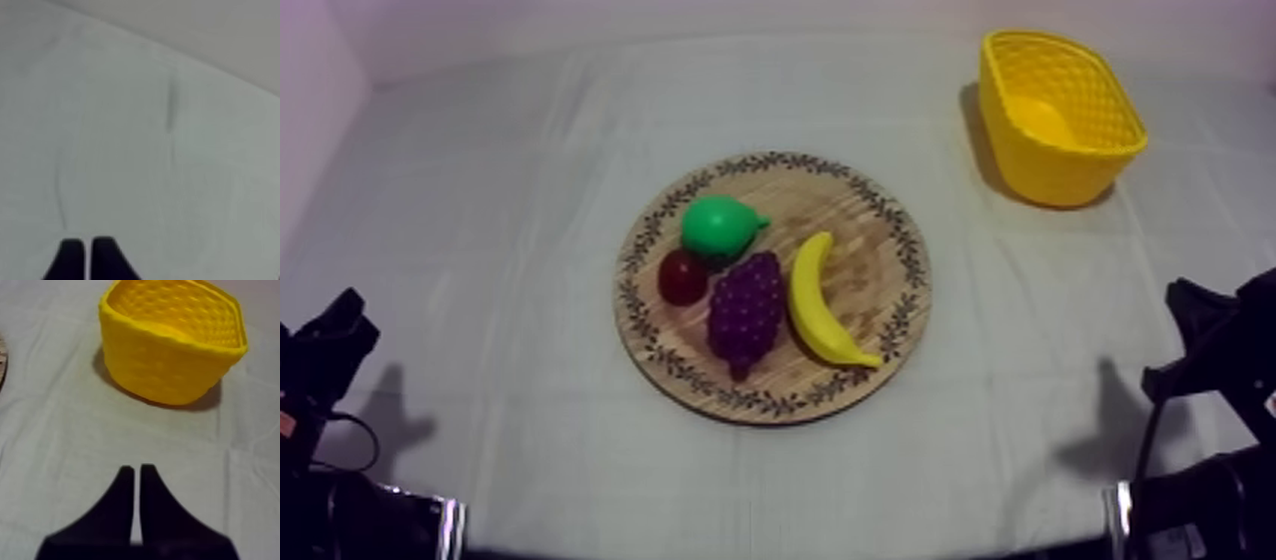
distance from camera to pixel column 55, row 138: 0.44m.
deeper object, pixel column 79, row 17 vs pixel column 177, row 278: Pixel column 79, row 17.
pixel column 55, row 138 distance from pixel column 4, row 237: 0.13m.
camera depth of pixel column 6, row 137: 0.42m.
